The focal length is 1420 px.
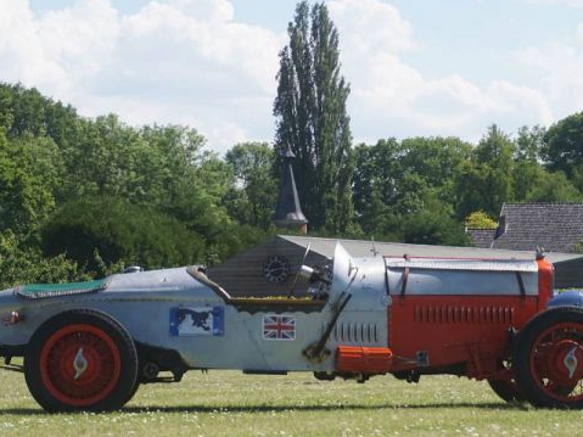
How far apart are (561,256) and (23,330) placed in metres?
50.7

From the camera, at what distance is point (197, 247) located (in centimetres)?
6797

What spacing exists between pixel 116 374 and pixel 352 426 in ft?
9.24

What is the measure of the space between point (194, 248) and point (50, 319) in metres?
53.4

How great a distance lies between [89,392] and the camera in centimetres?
1397

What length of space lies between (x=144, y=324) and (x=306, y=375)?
9.16 metres

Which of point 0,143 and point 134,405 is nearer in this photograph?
point 134,405

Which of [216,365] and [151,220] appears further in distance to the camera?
[151,220]

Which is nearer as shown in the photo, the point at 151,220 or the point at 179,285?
the point at 179,285

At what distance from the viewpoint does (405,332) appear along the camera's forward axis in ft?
47.6

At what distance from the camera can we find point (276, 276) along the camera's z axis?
5688 cm

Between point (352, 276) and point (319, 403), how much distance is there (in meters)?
1.53

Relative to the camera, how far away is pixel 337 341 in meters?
14.4

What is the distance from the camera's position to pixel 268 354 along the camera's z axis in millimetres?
14338

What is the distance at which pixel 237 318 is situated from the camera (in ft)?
47.2

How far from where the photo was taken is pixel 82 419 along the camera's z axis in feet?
42.8

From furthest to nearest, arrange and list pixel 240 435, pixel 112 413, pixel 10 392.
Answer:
1. pixel 10 392
2. pixel 112 413
3. pixel 240 435

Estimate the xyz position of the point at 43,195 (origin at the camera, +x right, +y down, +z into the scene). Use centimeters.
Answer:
(-1357, -126, 7765)

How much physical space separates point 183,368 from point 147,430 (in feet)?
7.78

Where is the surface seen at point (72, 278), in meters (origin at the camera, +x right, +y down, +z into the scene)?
(-8.29, 2.26, 53.76)

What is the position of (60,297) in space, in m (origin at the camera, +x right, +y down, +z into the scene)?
(-2.36, 0.81, 14.49)

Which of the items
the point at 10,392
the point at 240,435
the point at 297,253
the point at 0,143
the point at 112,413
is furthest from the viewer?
the point at 0,143

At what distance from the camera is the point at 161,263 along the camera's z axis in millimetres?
63402
